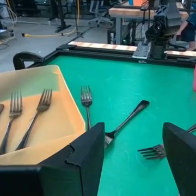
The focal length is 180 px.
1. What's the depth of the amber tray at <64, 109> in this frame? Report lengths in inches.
15.3 in.
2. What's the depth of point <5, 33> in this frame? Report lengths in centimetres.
390.1 cm.
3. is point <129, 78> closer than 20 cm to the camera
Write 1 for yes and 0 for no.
0
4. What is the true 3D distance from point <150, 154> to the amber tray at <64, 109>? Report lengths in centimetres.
20.3 cm.
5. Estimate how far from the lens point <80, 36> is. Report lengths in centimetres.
370.5 cm.
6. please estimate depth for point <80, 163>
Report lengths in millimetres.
61 mm.
